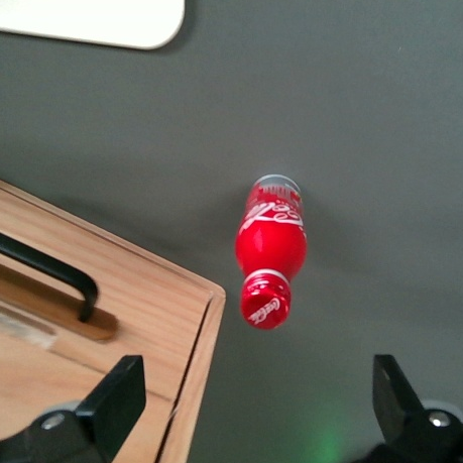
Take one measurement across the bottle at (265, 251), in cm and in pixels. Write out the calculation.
True size ~ 4.9 cm
Edges: (235, 251), (306, 251)
Size in the image = 306 - 235 = 71 px
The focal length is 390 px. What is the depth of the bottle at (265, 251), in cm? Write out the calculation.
Distance = focal length * true size / size in the image = 390 * 4.9 / 71 = 26.9 cm
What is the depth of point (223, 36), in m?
0.33
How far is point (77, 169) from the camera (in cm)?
37.4
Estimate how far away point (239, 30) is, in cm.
32.7
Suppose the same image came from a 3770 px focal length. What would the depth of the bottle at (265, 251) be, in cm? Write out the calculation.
Distance = focal length * true size / size in the image = 3770 * 4.9 / 71 = 260.2 cm
